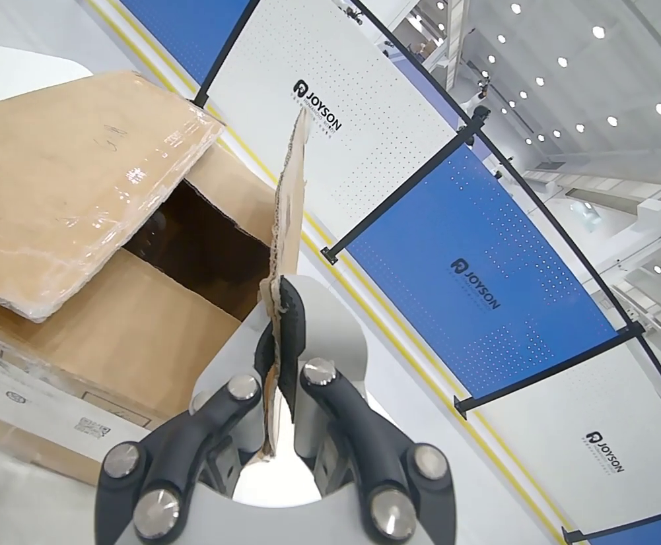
- range to the point at (549, 482): 238cm
- true distance the point at (545, 234) to the point at (83, 142): 228cm
- depth to the point at (502, 281): 211cm
- Distance (the point at (617, 441), the point at (502, 281)): 133cm
- the point at (369, 204) camera depth: 220cm
